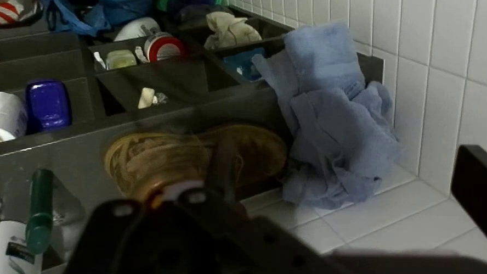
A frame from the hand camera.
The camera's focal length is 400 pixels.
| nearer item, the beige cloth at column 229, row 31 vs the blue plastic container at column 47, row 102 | the blue plastic container |
